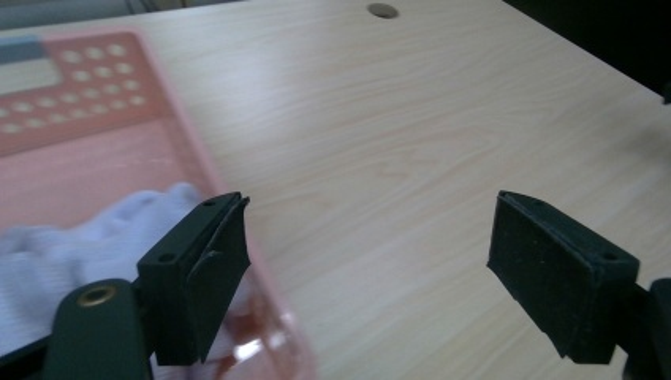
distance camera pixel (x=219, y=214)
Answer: 86 millimetres
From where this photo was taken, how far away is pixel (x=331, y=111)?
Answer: 365 millimetres
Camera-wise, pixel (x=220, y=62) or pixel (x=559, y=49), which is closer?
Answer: Pixel (x=220, y=62)
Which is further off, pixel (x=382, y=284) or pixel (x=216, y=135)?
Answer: Pixel (x=216, y=135)
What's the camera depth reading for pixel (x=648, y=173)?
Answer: 373 millimetres
